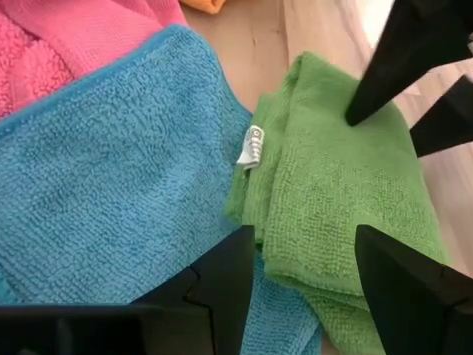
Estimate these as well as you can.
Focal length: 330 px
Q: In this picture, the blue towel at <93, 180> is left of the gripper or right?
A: left
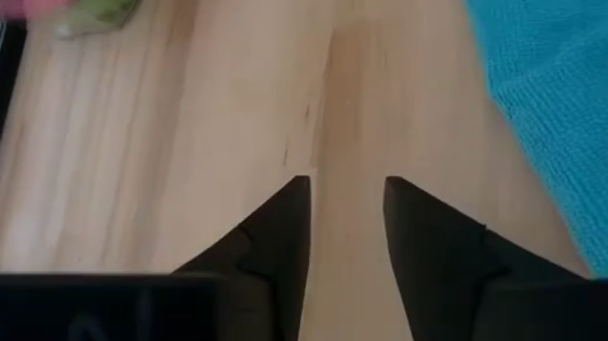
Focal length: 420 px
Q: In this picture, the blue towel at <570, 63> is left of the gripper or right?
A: right
